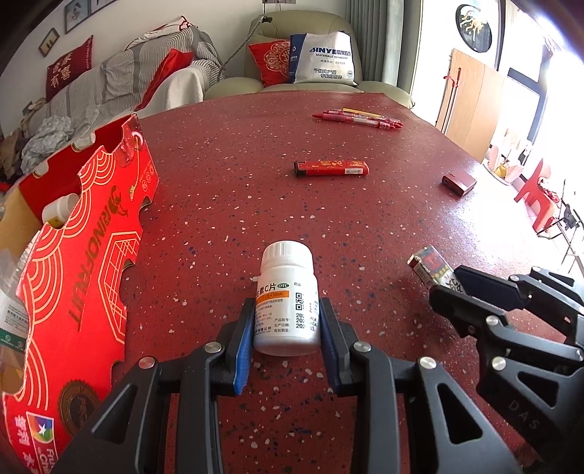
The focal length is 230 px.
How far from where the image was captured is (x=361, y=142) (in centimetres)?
27.2

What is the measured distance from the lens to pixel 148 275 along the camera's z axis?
14.7cm

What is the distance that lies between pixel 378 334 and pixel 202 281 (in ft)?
0.390

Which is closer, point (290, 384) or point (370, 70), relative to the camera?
point (290, 384)

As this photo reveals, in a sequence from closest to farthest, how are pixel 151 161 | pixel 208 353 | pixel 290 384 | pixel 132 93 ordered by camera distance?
1. pixel 208 353
2. pixel 290 384
3. pixel 151 161
4. pixel 132 93

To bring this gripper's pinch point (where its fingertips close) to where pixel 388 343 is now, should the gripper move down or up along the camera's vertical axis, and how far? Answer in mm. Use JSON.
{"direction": "down", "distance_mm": 22}

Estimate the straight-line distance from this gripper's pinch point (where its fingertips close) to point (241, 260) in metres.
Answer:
0.048

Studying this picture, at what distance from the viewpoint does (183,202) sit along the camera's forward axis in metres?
0.199

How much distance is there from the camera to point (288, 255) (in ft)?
0.380

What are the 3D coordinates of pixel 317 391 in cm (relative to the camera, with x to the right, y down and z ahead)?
(1.7, 7.6, 10.1)

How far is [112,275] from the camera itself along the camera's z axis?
115 mm

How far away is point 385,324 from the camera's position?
4.87 inches

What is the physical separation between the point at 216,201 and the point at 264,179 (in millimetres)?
53

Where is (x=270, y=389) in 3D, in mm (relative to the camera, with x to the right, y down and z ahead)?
(-8, 75, 103)

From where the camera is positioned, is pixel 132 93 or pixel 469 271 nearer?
pixel 469 271

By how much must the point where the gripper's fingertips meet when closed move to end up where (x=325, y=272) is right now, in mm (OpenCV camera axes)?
(27, -19, 18)

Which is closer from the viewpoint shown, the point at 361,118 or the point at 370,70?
the point at 361,118

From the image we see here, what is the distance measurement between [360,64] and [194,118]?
1401 mm

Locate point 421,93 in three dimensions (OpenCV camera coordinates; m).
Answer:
(0.898, -1.031, 1.015)

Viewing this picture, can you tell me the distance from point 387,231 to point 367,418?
5.94 inches

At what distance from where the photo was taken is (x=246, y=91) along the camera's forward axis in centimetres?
79.6

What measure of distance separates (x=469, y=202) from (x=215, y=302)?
0.949 ft

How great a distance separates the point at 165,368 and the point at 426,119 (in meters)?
1.925

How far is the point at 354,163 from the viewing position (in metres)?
0.215

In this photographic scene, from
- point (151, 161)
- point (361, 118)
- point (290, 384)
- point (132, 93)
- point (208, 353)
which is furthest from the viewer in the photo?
point (132, 93)

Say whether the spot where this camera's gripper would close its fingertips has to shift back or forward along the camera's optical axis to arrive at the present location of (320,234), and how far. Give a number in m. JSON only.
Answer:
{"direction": "forward", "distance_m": 0.038}

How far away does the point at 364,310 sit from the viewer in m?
0.131
